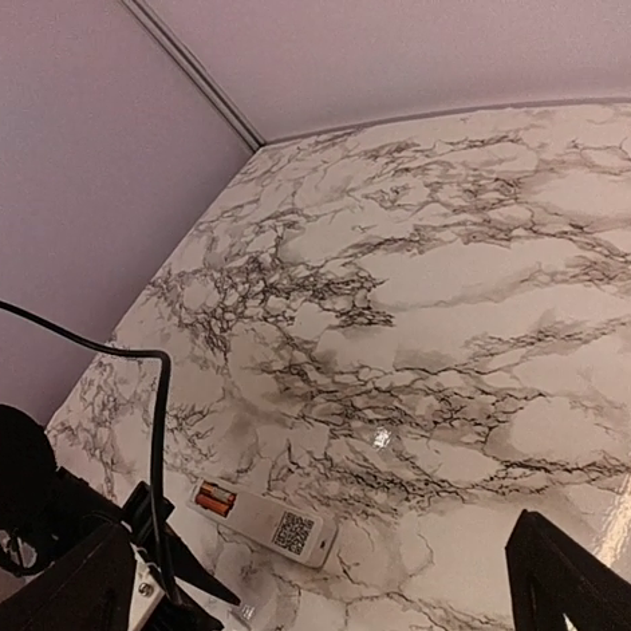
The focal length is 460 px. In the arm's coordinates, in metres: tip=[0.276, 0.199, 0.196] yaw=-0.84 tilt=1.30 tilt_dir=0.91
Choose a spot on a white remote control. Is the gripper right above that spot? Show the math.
White remote control: pixel (300, 535)
Going straight down, the gripper lands at: (502, 612)
Error right in the image ≈ -0.122 m
Error up in the image ≈ 0.073 m
Image right, in the arm's axes = (cos(yaw), sin(yaw)) = (cos(-0.84), sin(-0.84)) = (0.667, -0.745)
Image up, in the arm's axes = (-sin(yaw), cos(yaw)) = (0.745, 0.667)
Move = error right × image right + error up × image up = -0.122 × (0.667, -0.745) + 0.073 × (0.745, 0.667) = (-0.027, 0.140) m
Goal = tip + move = (0.276, 0.199) + (-0.027, 0.140) = (0.249, 0.339) m
Length of the move = √((-0.027)² + 0.140²) = 0.143 m
Lined up (within 0.02 m)? 0.143 ≥ 0.02, so no
